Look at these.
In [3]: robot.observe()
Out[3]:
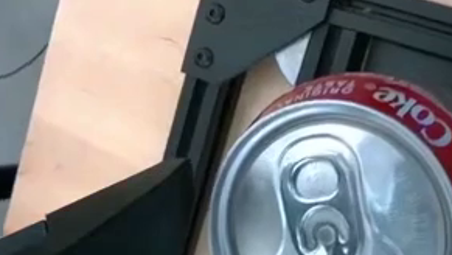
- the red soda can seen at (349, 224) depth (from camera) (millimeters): 98
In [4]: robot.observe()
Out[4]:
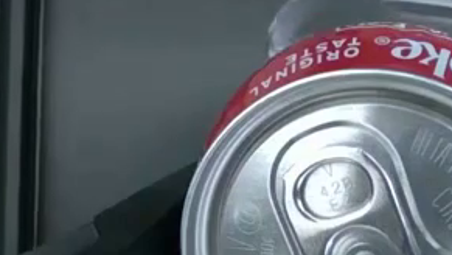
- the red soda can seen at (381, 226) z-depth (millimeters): 71
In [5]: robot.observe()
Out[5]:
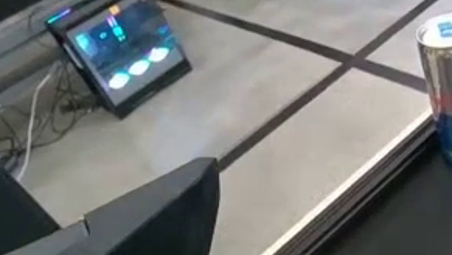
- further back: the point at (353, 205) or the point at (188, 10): point at (188, 10)
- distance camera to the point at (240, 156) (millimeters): 2038
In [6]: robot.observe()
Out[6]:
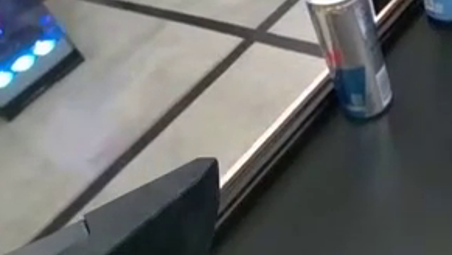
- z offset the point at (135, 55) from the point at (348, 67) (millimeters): 2127
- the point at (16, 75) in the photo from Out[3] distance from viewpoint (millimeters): 1515
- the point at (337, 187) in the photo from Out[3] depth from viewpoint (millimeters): 98
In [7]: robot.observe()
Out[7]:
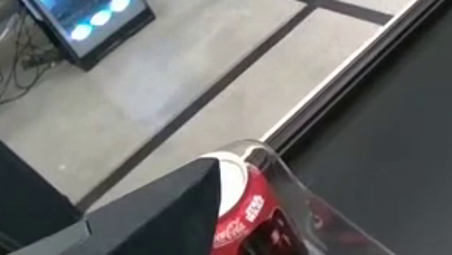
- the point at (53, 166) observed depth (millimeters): 2203
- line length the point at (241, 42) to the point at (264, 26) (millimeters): 131
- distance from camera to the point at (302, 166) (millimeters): 478
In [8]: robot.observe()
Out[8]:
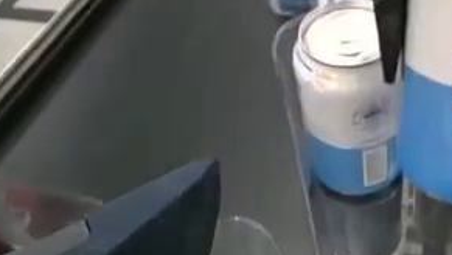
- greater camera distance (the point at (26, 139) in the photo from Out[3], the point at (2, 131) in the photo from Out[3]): point at (2, 131) in the photo from Out[3]
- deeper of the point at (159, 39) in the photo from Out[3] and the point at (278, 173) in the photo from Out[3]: point at (159, 39) in the photo from Out[3]
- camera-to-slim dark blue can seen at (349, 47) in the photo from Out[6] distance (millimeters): 421
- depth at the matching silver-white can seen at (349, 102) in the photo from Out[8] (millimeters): 258
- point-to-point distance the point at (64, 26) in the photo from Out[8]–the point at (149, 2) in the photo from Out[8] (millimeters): 85
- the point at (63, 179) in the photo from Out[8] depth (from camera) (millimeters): 415
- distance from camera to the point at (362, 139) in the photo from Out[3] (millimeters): 96
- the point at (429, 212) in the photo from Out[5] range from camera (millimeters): 424
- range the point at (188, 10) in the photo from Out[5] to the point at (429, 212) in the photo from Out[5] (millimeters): 3262
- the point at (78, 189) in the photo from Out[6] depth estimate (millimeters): 2001
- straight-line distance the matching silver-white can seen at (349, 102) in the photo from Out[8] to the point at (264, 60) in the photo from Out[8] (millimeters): 197
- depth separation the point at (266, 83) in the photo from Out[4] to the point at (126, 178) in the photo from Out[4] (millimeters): 235
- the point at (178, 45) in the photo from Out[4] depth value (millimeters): 306
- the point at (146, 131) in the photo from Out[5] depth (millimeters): 2480
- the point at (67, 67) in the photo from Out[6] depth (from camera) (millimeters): 2688
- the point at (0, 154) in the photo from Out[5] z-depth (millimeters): 2850
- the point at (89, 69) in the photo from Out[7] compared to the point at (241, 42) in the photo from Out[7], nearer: point at (241, 42) in the photo from Out[7]
